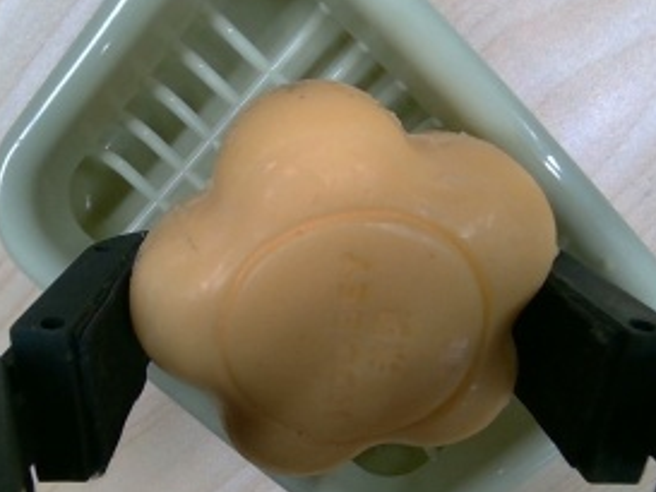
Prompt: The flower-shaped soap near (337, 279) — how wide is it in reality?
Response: roughly 0.062 metres

